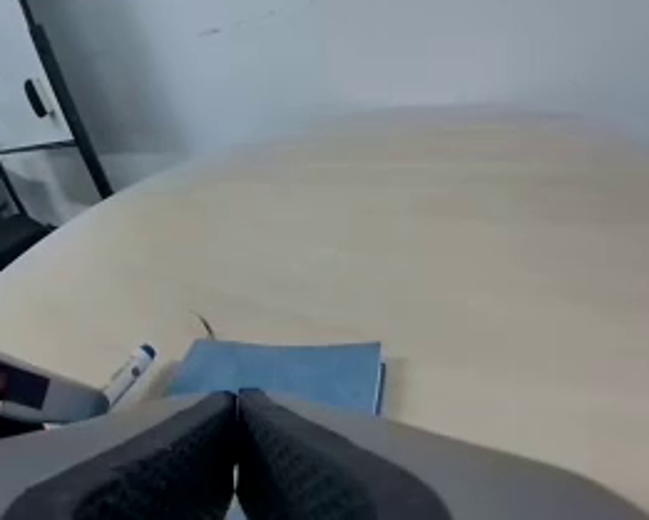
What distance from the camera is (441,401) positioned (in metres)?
0.233

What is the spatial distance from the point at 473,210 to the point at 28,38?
1114 mm

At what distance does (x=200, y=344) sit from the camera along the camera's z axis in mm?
294

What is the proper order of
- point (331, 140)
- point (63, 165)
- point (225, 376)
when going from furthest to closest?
point (63, 165)
point (331, 140)
point (225, 376)

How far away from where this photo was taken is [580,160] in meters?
0.420

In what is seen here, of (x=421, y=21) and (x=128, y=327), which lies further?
(x=421, y=21)

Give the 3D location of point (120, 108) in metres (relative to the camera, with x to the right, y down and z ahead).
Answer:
(-0.758, -0.571, 1.200)

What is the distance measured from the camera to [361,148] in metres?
0.594

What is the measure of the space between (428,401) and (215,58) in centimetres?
95.0

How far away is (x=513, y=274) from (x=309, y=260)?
184mm

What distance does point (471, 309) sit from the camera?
28.8 cm

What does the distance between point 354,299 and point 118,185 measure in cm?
162.6

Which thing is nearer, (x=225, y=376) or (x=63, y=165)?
(x=225, y=376)

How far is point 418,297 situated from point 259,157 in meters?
0.459

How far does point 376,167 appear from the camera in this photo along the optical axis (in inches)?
20.63

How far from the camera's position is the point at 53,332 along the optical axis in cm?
35.2

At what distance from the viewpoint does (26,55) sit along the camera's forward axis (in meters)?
0.740

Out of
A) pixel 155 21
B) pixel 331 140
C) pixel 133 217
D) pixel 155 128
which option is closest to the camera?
pixel 133 217

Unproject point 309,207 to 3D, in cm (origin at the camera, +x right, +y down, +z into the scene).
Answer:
(-1.8, -6.5, 47.0)

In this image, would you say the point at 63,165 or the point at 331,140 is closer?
the point at 331,140

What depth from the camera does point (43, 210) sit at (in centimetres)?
256.8

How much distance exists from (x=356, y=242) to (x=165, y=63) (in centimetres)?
95.2

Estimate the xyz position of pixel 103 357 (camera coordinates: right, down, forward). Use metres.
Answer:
(-0.201, 0.097, 0.310)
